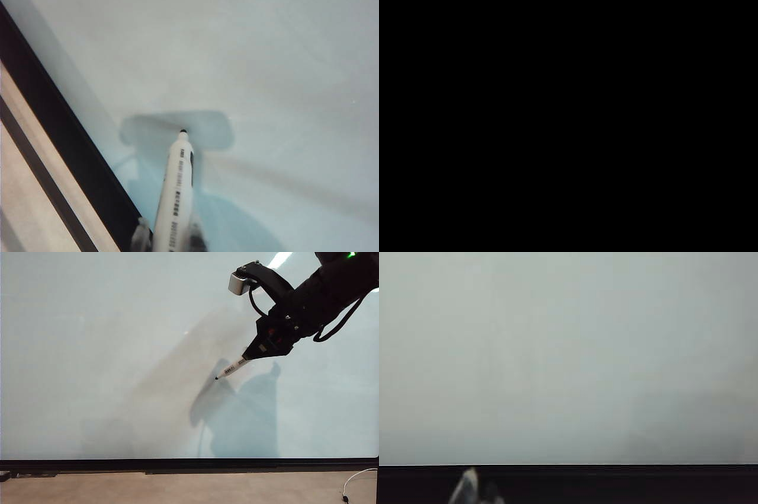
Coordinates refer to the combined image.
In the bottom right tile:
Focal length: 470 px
Q: Teleop check — nudging the hand 0.1 m forward, would it still be short of the whiteboard located at <515, 274>?
A: Yes.
Q: Verify: TCP axis passes within 0.03 m of the whiteboard located at <515, 274>.
A: No.
